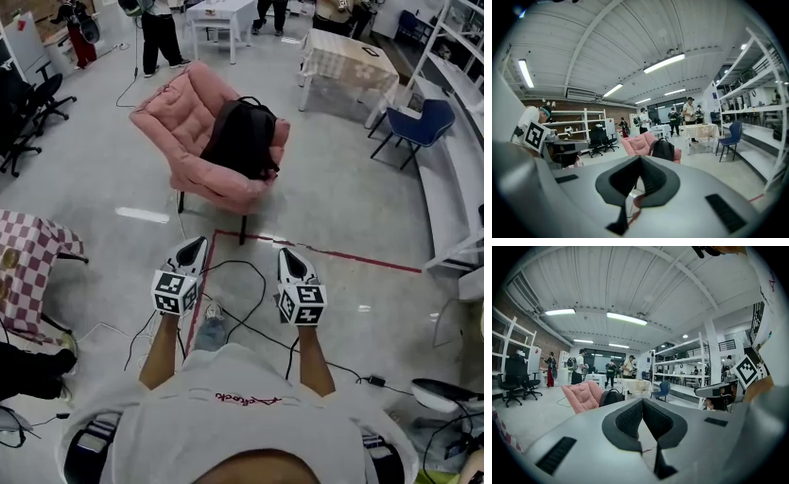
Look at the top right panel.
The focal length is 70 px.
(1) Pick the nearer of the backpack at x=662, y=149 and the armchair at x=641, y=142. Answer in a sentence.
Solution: Between the armchair at x=641, y=142 and the backpack at x=662, y=149, the nearer to the camera turns out to be the backpack.
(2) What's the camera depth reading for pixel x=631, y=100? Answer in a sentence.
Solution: The z-distance from the camera to pixel x=631, y=100 is 4.89m.
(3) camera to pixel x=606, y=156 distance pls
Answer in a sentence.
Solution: Pixel x=606, y=156 sits 2.19m from the camera.
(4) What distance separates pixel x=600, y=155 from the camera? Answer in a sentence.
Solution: The camera is separated from pixel x=600, y=155 by 2.25m.
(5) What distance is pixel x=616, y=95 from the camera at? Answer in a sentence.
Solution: Along the camera's viewing axis, pixel x=616, y=95 is 4.02m out.
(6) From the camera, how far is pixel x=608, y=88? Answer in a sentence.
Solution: Pixel x=608, y=88 appears at a camera distance of 3.01m.
